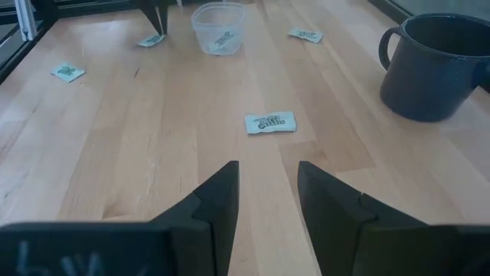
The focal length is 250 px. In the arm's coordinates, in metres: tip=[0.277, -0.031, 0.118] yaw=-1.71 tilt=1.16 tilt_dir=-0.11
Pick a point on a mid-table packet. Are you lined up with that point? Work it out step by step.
Mid-table packet: pixel (269, 122)
Going straight down, the gripper lands at: (268, 275)
Error right in the image ≈ 0.013 m
Error up in the image ≈ 0.172 m
Image right, in the arm's axes = (cos(yaw), sin(yaw)) = (cos(-1.71), sin(-1.71)) = (-0.139, -0.990)
Image up, in the arm's axes = (-sin(yaw), cos(yaw)) = (0.990, -0.139)
Move = error right × image right + error up × image up = 0.013 × (-0.139, -0.990) + 0.172 × (0.990, -0.139) = (0.168, -0.037) m
Target = tip + move = (0.277, -0.031) + (0.168, -0.037) = (0.445, -0.068) m
Distance to move = √(0.168² + (-0.037)²) = 0.172 m
Lined up (within 0.02 m)? 0.172 ≥ 0.02, so no
